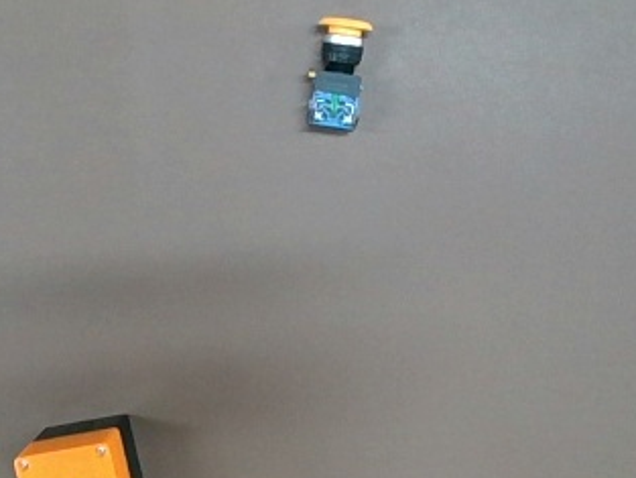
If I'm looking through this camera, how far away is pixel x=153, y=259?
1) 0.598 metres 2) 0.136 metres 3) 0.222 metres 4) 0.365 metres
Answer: 1
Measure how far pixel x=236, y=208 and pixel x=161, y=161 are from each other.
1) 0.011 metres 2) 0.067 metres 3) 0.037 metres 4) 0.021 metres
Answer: 2
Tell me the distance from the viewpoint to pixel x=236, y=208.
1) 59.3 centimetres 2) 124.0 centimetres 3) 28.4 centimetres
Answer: 1
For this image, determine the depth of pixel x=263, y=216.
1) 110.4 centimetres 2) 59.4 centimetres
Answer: 2
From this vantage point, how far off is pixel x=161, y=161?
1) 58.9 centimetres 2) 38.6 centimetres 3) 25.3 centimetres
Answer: 1
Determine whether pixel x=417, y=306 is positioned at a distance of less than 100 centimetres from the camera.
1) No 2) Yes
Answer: 2
